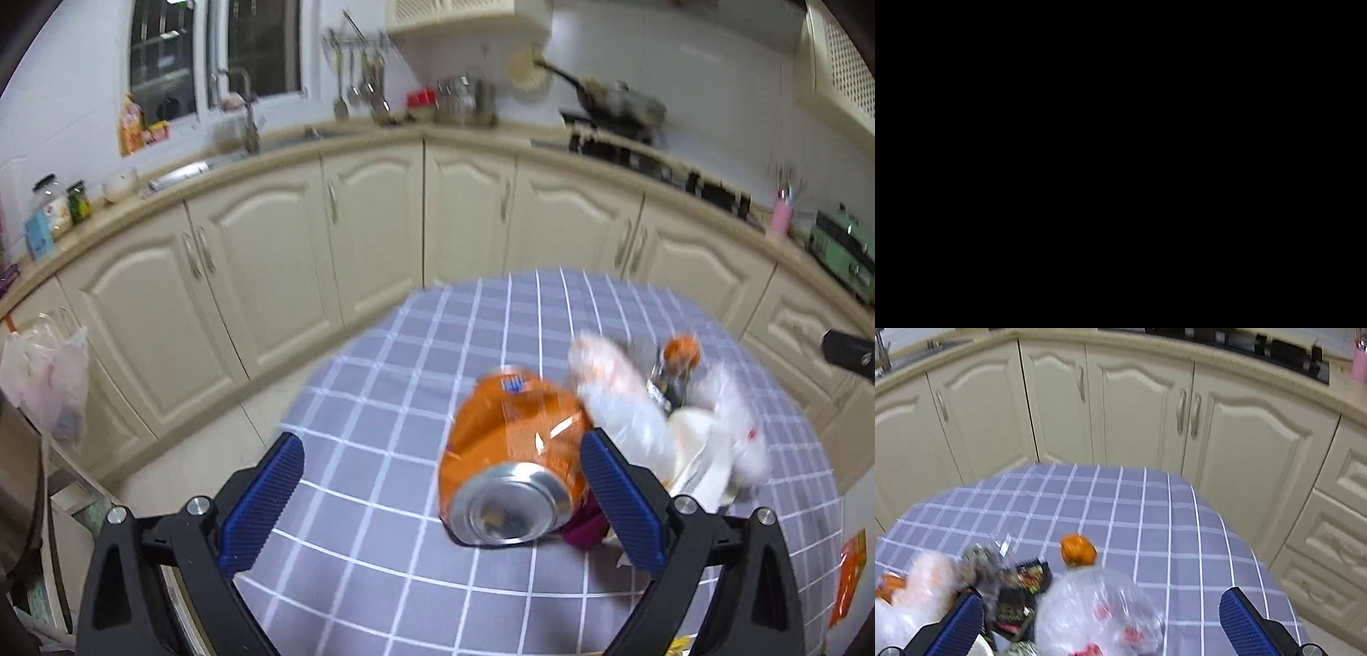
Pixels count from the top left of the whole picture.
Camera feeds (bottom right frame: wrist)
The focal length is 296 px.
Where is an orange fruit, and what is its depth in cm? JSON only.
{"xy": [1078, 548], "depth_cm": 27.4}
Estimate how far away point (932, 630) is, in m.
0.080
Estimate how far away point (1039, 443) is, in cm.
141.5
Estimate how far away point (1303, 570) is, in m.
0.770
